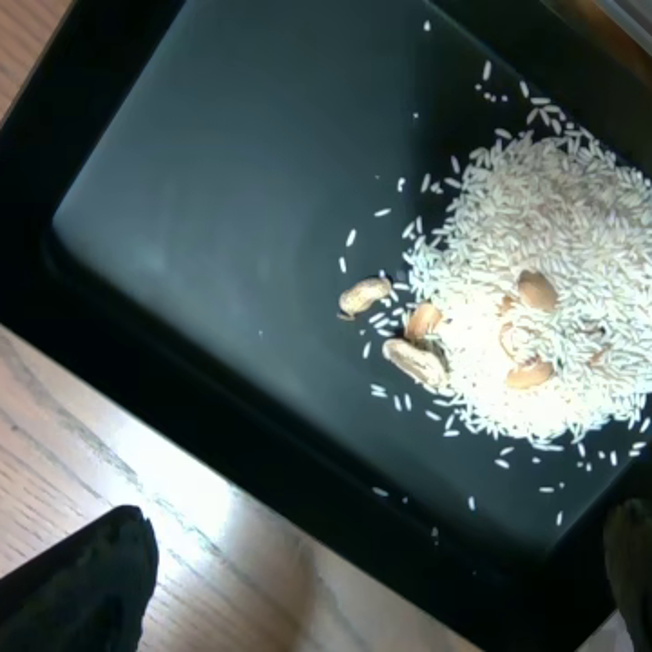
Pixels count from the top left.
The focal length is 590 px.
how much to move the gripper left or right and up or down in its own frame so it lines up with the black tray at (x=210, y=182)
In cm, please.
You'd move 6.3 cm left and 2.3 cm up.
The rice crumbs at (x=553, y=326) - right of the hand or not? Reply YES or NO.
YES
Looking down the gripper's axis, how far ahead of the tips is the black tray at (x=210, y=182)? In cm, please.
The black tray at (x=210, y=182) is 15.7 cm ahead.
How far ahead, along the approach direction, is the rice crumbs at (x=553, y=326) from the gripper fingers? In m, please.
0.136 m in the pointing direction.
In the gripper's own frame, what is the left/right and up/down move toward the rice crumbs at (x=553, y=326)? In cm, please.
Shift 7.0 cm right and 2.8 cm down.
